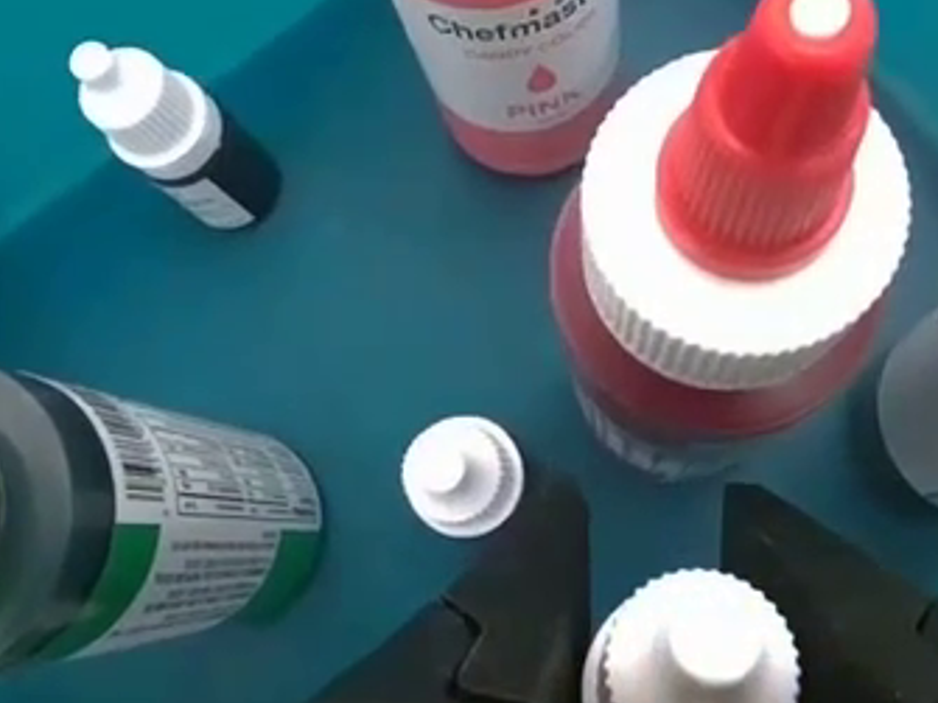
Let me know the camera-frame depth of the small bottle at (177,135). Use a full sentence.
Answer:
Measured from the camera, the small bottle at (177,135) is 15 centimetres away.
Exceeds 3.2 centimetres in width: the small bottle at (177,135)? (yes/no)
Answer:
No.
